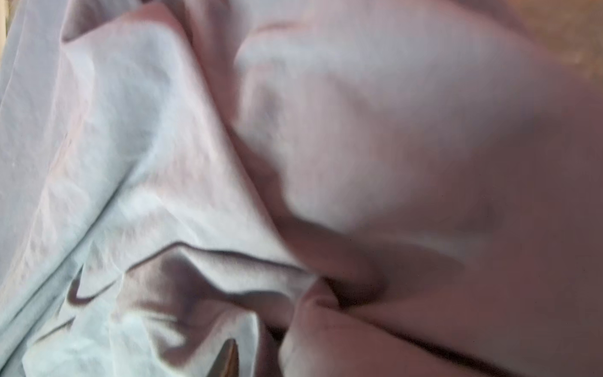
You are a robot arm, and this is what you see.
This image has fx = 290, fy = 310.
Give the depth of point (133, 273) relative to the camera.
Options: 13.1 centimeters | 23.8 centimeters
13.1 centimeters
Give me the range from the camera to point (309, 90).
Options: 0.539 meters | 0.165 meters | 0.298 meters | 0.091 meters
0.091 meters
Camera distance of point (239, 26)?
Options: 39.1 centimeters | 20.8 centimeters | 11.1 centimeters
11.1 centimeters
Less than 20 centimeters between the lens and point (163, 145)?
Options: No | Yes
Yes
